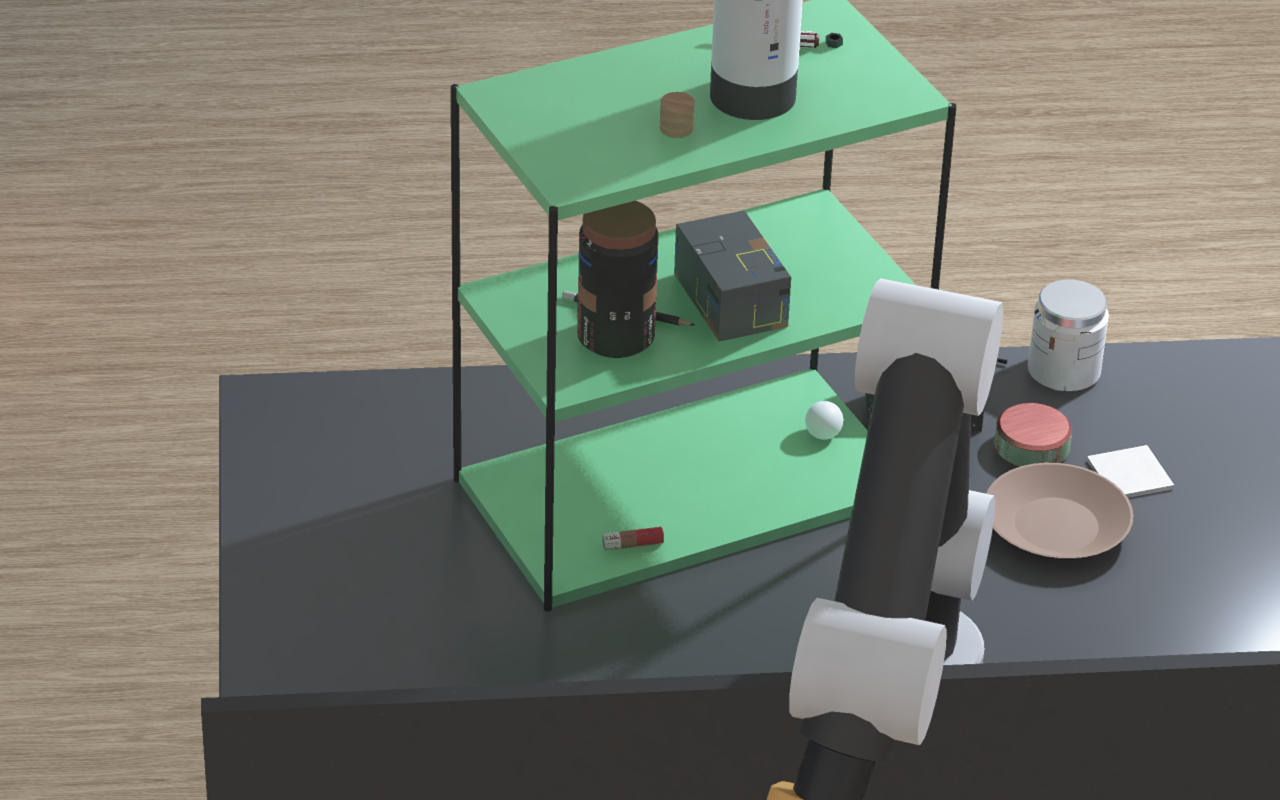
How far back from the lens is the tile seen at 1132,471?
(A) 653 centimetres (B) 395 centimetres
(B) 395 centimetres
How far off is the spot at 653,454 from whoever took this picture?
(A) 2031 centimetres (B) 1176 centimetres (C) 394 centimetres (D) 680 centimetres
(C) 394 centimetres
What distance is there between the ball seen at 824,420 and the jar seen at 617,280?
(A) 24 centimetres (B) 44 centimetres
(B) 44 centimetres
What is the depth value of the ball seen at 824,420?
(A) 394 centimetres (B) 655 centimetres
(A) 394 centimetres
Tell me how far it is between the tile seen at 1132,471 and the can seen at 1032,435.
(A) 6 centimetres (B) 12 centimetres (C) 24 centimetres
(B) 12 centimetres
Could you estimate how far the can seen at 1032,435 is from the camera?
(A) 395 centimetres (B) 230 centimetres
(A) 395 centimetres
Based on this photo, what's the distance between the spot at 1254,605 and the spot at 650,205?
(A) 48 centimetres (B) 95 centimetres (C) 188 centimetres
(C) 188 centimetres
